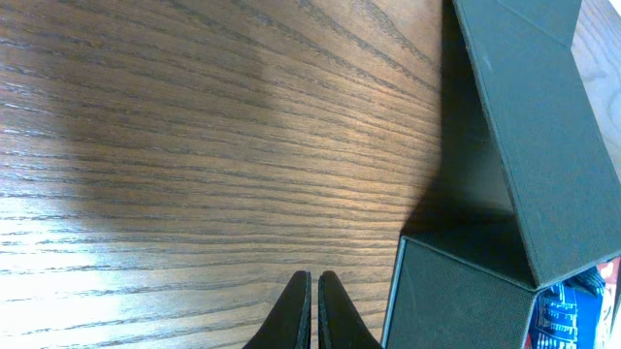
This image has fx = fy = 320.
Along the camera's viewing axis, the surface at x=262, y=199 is 14.9 centimetres out.
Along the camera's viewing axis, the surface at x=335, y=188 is 17.3 centimetres out.
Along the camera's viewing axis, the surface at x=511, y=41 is 21.6 centimetres out.
